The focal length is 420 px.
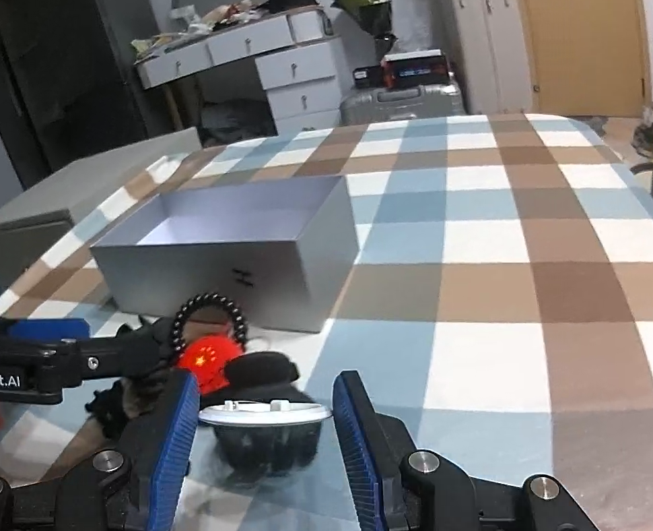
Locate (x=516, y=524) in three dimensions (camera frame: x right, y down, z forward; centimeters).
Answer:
(3.9, 5.0, 6.4)

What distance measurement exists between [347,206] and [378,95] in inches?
50.87

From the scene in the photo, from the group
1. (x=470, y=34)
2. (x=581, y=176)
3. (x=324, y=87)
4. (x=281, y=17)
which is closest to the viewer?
(x=581, y=176)

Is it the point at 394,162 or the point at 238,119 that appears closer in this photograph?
the point at 394,162

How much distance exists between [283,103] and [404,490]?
1864 millimetres

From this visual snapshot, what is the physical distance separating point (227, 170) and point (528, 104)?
4.715ft

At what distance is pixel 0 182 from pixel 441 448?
132.06 inches

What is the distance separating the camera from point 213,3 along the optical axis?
6.055 ft

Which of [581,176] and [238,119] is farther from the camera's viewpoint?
[238,119]

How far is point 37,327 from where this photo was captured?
0.687 feet

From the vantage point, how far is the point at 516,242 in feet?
0.947

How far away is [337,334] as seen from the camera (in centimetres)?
24.5

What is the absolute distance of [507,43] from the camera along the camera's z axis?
1.371m

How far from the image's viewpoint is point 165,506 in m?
0.068

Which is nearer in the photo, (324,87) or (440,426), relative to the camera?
(440,426)

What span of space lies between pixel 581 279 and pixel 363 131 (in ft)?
1.511

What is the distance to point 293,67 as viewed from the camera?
1.649 meters

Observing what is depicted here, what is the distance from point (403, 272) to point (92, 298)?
27.9 centimetres

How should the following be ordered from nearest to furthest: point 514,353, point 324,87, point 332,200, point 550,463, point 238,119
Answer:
point 550,463
point 514,353
point 332,200
point 324,87
point 238,119

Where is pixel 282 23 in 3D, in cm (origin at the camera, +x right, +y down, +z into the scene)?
(-15.4, -101.9, 153.1)

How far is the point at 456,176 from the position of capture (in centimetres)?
40.6

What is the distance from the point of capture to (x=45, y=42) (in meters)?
1.661

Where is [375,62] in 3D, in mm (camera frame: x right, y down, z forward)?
(271, -1012, 1904)
